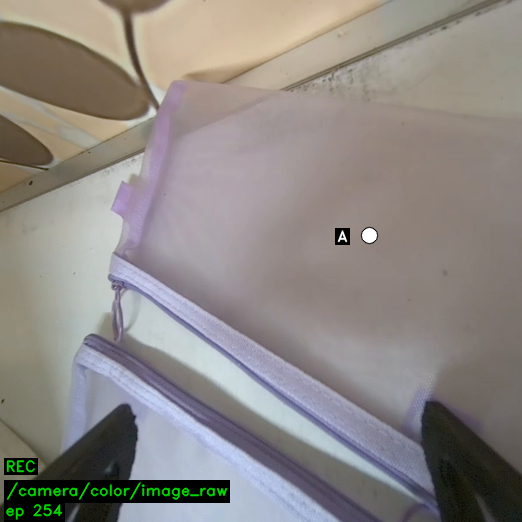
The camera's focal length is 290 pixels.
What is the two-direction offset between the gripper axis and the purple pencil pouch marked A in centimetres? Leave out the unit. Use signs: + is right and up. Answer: (3.7, 4.3)
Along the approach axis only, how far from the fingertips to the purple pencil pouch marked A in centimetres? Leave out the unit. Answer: 4.4
